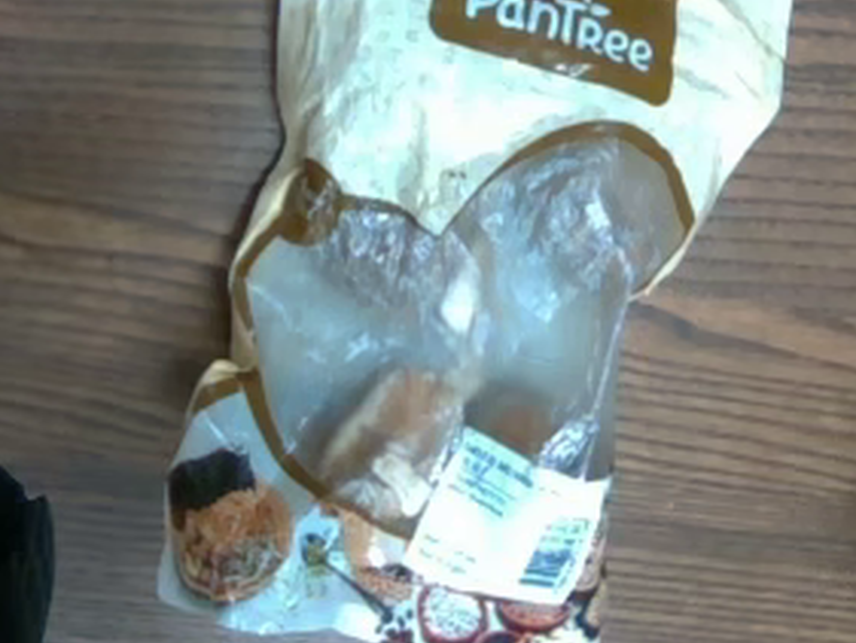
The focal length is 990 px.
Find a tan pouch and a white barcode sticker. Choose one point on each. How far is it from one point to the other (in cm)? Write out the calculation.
Tan pouch: at (534, 41), depth: about 26.2 cm
White barcode sticker: at (507, 528), depth: about 26.6 cm
Difference across the image: about 13.1 cm
Depth difference = 26.6 - 26.2 = 0.4 cm
Total distance = sqrt(difference across the image^2 + depth difference^2) = sqrt(13.1^2 + 0.4^2) = 13.1 cm
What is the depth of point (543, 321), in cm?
26.3
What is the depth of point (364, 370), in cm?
26.8
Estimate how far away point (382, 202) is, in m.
0.256
